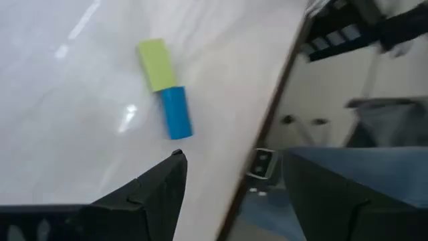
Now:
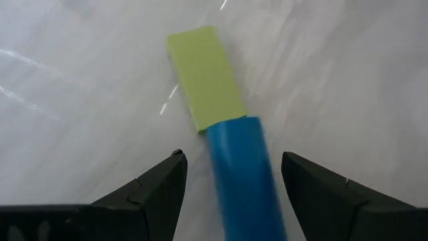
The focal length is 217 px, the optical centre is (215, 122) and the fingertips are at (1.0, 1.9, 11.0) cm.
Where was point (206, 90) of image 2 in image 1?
[158, 73]
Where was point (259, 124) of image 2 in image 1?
[182, 92]
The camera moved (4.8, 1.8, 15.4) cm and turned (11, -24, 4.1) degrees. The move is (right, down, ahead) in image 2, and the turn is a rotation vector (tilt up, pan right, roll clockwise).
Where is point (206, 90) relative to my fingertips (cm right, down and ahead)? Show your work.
In image 1: (158, 73)
Lens distortion: small
Corrected for the turn = (158, 73) rotated by (-11, 24, -4.1) degrees = (249, 117)
Shift in x = 249 − 206 = 43 px
Pixels from centre = 249 − 215 = 34 px
Depth = (focal length × move right − pixels from centre × move ahead) / shift = (217 × 4.8 − 34 × 15.4) / 43 = (1041.6 − 523.6) / 43 = 518 / 43 = 12.0 cm
Right of the camera = (x − centre x) × depth / focal length = (206 − 215) × 12.0 / 217 = -0.5 cm
Down from the camera = (y − centre y) × depth / focal length = (90 − 122) × 12.0 / 217 = -1.8 cm
From the fingertips = (right, down, depth) − fingertips = (-0.5, -1.8, 12.0) − (1.0, 1.9, 11.0) = (-1.5, -3.7, 1.0) cm
Between the fingers? no
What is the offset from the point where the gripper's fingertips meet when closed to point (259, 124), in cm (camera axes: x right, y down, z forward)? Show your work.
In image 1: (182, 92)
Lens distortion: small, but there's too little parallax to triangulate reliably
Depth ≈ 11.3 cm
Right of the camera = (x − centre x) × depth / focal length = (259 − 215) × 11.3 / 217 = 2.3 cm
Down from the camera = (y − centre y) × depth / focal length = (124 − 122) × 11.3 / 217 = 0.1 cm
From the fingertips = (right, down, depth) − fingertips = (2.3, 0.1, 11.3) − (1.0, 1.9, 11.0) = (1.3, -1.8, 0.3) cm
Between the fingers? maybe
